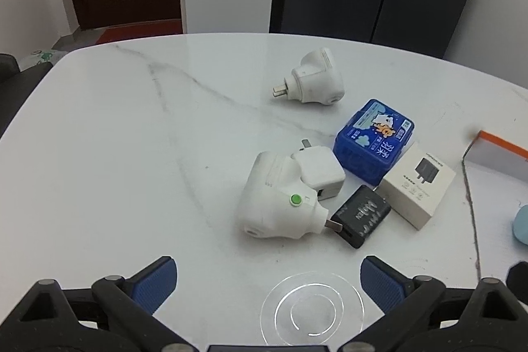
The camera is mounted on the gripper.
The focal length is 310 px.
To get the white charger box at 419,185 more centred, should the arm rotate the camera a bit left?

no

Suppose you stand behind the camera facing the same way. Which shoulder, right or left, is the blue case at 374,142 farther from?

left

